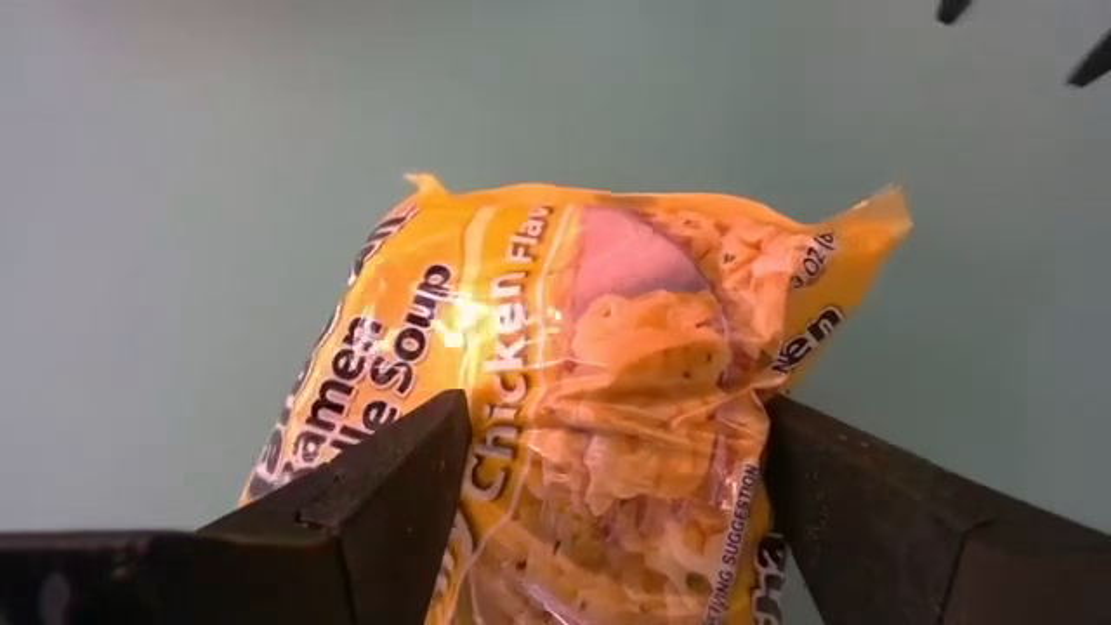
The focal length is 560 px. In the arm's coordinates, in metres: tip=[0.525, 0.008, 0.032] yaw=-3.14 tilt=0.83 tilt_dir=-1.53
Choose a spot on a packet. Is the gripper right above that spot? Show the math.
Packet: at (591, 330)
Going straight down, the gripper lands at: (612, 415)
Gap right in the picture ≈ -0.004 m
Gap up in the picture ≈ 0.006 m
Picture right, in the arm's axes = (cos(yaw), sin(yaw)) = (cos(-3.14), sin(-3.14)) = (-1.000, -0.002)
Picture up, in the arm's axes = (-sin(yaw), cos(yaw)) = (0.002, -1.000)
Move = gap right × picture right + gap up × picture up = -0.004 × (-1.000, -0.002) + 0.006 × (0.002, -1.000) = (0.004, -0.006) m
Target = tip + move = (0.525, 0.008) + (0.004, -0.006) = (0.529, 0.002) m
Length of the move = √(0.004² + (-0.006)²) = 0.007 m
Lined up (within 0.02 m)? 0.007 < 0.02, so yes
